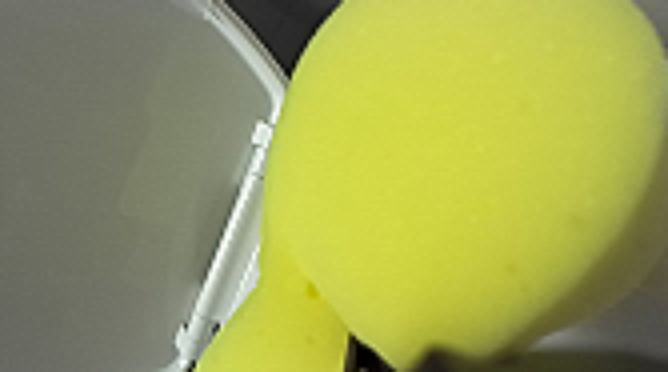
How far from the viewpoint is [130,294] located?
27.1cm

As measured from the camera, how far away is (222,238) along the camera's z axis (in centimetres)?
29.3

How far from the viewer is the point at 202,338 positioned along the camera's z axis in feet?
0.961

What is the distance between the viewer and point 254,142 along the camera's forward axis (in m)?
0.288

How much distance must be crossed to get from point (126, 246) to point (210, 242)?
0.062 m

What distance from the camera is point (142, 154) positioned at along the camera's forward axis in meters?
0.251

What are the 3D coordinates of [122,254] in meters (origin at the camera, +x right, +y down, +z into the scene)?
(-0.161, 0.052, 0.261)

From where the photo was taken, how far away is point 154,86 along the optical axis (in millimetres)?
243

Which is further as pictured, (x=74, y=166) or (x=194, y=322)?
(x=194, y=322)

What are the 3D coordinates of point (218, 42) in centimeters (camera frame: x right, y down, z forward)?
(-8.3, -10.3, 24.8)

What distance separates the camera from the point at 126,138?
244mm

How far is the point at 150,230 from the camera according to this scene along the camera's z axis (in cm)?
26.7

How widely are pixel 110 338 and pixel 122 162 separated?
0.142m

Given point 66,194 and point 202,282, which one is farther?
point 202,282

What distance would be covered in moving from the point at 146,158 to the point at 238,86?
8.7 centimetres

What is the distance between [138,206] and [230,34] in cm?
14.3
